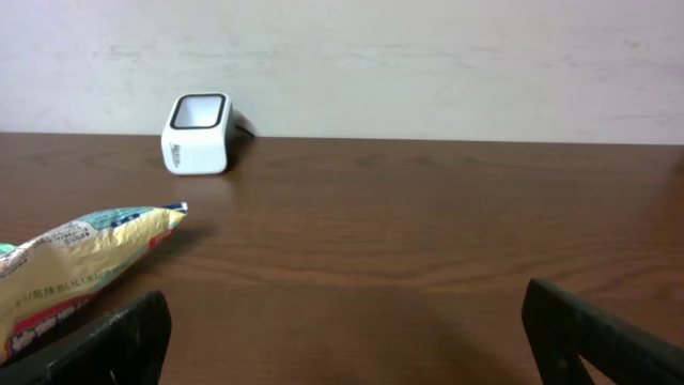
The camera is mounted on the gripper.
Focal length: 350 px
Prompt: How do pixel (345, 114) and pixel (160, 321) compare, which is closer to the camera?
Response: Pixel (160, 321).

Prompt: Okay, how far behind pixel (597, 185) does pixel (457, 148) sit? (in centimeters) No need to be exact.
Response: Approximately 10 centimetres.

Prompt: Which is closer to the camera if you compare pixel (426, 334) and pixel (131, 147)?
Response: Pixel (426, 334).

